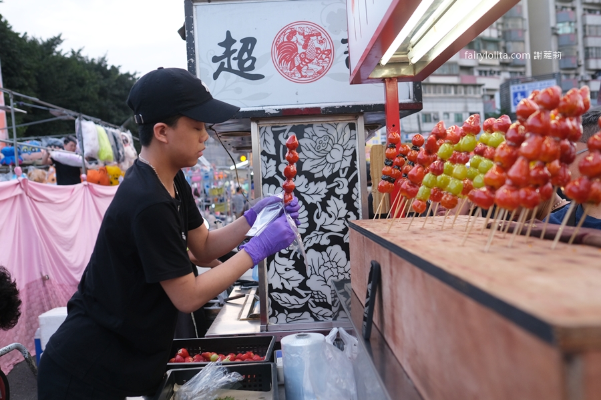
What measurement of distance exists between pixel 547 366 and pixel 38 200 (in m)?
7.40

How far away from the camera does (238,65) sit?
388 cm

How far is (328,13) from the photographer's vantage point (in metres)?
3.91

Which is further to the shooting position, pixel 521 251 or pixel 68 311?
pixel 68 311

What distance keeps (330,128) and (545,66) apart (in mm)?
60583

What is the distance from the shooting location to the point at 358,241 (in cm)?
237

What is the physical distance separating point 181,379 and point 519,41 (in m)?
62.5

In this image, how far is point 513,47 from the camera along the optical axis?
53.7 metres

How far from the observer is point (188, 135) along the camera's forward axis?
2127 millimetres

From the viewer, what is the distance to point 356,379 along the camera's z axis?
2.40 meters

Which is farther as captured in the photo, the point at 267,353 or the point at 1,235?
the point at 1,235

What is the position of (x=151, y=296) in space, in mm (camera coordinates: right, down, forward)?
(-694, 451, 2021)

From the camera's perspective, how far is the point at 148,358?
2090 mm

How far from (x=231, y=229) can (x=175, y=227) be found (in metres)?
0.91

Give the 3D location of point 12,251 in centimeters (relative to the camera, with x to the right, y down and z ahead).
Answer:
(-392, 70, 589)

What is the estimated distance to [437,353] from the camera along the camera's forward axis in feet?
3.61

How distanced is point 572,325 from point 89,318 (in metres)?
2.06

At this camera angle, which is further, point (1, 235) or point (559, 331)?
point (1, 235)

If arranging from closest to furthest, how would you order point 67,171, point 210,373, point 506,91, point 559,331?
point 559,331 < point 210,373 < point 67,171 < point 506,91

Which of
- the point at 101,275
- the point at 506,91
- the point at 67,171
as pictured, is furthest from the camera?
the point at 506,91

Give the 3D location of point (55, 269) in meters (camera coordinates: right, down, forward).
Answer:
(-3.92, 1.12, 6.93)

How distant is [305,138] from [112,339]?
2374mm

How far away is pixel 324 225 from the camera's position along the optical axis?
387 centimetres
